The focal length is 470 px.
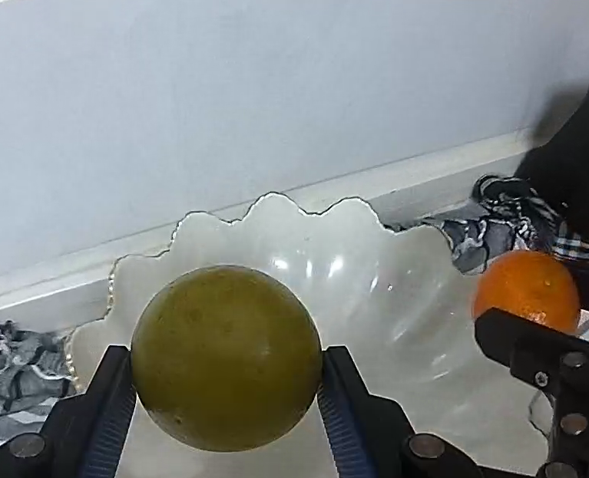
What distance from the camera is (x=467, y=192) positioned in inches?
18.61

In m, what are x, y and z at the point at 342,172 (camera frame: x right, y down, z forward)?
(0.041, -0.055, 0.392)

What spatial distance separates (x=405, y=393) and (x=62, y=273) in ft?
0.855

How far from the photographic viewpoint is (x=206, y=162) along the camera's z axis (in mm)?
320

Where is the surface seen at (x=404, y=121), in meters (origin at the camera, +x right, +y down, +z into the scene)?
(0.096, -0.099, 0.388)

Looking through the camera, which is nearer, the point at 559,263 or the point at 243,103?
the point at 559,263

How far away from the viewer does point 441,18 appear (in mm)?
332

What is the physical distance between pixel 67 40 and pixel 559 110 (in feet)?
1.776

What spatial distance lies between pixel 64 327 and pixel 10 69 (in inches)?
7.87

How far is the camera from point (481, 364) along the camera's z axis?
0.977 feet

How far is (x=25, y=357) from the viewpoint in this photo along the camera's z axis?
0.284 metres

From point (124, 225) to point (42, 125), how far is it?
0.102 metres

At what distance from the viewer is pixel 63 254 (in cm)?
30.9

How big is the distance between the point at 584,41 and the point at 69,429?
0.602 meters

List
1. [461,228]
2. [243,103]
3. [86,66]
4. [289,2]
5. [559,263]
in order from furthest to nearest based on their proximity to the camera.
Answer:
[461,228] > [243,103] > [289,2] > [86,66] > [559,263]

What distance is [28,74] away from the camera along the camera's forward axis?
21.8cm

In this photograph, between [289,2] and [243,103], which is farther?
[243,103]

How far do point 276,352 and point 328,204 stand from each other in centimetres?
29.7

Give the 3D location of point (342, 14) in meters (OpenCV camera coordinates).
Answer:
(0.036, -0.149, 0.291)

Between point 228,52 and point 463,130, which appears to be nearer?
point 228,52

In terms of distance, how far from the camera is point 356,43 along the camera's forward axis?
12.29 inches

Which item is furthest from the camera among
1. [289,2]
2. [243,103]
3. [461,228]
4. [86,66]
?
[461,228]

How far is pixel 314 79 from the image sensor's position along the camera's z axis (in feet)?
1.039
